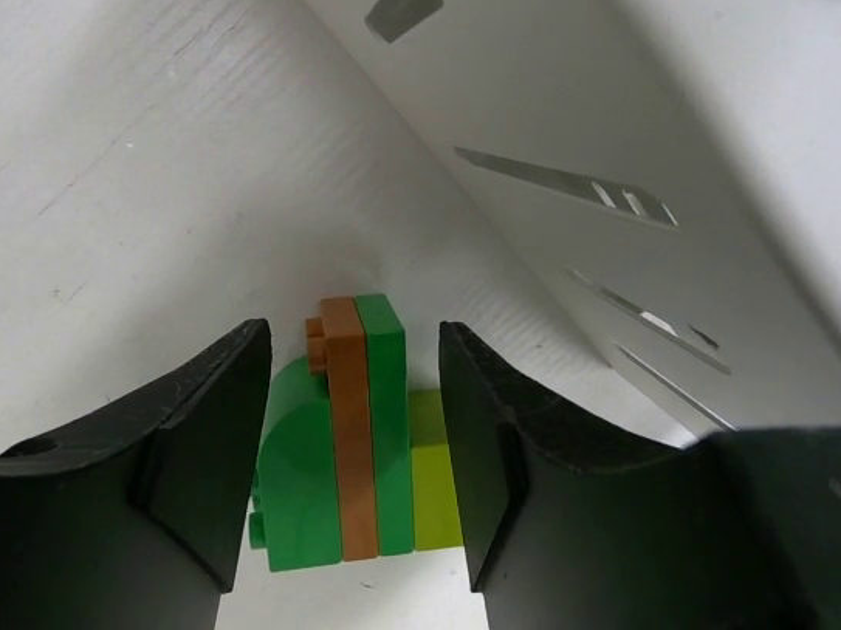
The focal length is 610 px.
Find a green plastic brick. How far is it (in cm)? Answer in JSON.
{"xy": [296, 499], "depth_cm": 15.0}
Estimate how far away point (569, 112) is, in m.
0.061
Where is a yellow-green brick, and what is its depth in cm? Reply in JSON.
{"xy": [437, 514], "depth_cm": 15.6}
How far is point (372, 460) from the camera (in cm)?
14.8
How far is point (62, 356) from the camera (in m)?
0.168
